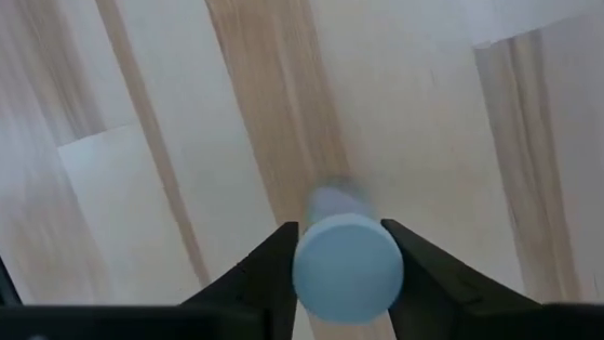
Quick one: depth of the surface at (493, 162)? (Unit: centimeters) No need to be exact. Roughly 12 cm.
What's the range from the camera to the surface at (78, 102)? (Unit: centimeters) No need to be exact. Depth: 15 cm.
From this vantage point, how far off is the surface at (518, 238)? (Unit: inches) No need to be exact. Close to 5 in.
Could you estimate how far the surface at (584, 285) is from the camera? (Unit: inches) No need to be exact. The camera is 5 in from the surface at (584, 285).
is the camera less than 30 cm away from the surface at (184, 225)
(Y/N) Y
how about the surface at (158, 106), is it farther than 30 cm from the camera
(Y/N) N
